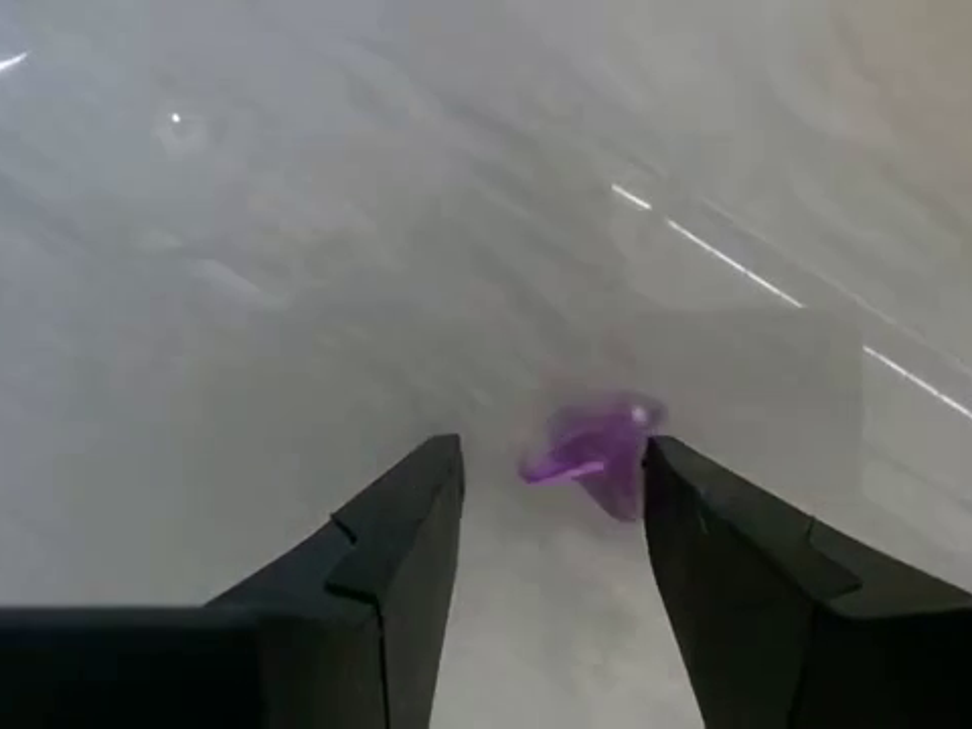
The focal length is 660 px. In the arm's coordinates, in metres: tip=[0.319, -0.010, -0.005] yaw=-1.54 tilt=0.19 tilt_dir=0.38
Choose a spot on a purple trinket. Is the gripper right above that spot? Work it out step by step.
Purple trinket: at (590, 450)
Where the gripper would land: (567, 469)
Error right in the picture ≈ 0.003 m
Error up in the picture ≈ 0.004 m
Picture right, in the arm's axes = (cos(yaw), sin(yaw)) = (cos(-1.54), sin(-1.54)) = (0.031, -1.000)
Picture up, in the arm's axes = (-sin(yaw), cos(yaw)) = (1.000, 0.031)
Move = error right · picture right + error up · picture up = 0.003 · (0.031, -1.000) + 0.004 · (1.000, 0.031) = (0.004, -0.003) m
New position = tip + move = (0.319, -0.010) + (0.004, -0.003) = (0.323, -0.013) m
Distance to move = √(0.004² + (-0.003)²) = 0.005 m
Lined up (within 0.02 m)? 0.005 < 0.02, so yes
